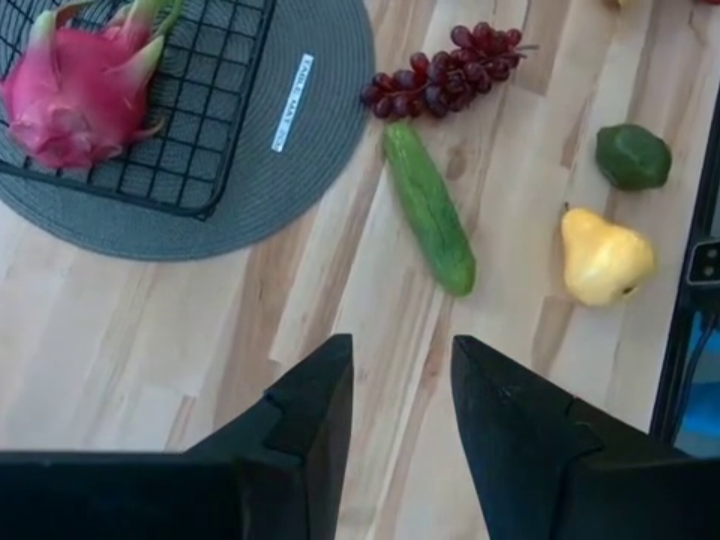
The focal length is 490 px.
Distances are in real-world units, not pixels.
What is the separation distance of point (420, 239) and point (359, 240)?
0.180 ft

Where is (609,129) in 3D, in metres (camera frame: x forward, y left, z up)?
(0.449, -0.233, 0.131)

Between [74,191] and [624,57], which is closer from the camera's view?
[74,191]

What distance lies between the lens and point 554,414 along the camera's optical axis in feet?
0.23

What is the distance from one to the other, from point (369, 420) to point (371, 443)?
0.062 ft

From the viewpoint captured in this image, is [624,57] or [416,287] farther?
[624,57]

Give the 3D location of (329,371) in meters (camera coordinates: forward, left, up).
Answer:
(0.084, 0.005, -0.017)

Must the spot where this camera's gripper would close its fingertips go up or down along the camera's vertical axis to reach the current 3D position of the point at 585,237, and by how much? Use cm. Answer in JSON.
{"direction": "up", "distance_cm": 4.8}

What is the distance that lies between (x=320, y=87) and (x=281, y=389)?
0.41m

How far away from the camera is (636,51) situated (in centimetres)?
49.6

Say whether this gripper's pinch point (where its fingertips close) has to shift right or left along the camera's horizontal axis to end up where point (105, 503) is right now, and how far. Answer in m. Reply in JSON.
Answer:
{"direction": "left", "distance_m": 0.030}

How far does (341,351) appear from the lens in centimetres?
9.4

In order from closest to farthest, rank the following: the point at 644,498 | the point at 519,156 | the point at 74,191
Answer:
the point at 644,498 < the point at 74,191 < the point at 519,156

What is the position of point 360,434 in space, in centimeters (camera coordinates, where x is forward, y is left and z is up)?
(41.3, -0.1, -14.0)

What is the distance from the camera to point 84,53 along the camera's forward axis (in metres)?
0.34

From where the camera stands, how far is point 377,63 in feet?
1.50

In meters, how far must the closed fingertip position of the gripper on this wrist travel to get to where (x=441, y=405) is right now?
0.34

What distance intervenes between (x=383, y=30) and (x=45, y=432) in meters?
0.45

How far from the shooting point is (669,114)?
0.49 m

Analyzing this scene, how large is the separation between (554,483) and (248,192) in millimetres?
395

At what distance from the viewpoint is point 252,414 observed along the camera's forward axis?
0.224 feet

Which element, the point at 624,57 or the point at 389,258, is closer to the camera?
the point at 389,258

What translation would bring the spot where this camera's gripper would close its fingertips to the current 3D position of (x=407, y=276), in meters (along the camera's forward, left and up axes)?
(0.326, -0.031, 0.014)

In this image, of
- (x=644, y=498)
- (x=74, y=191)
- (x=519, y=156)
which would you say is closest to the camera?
(x=644, y=498)

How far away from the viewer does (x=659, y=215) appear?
1.558 ft

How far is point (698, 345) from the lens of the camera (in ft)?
1.44

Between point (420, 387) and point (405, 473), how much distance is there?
0.07 meters
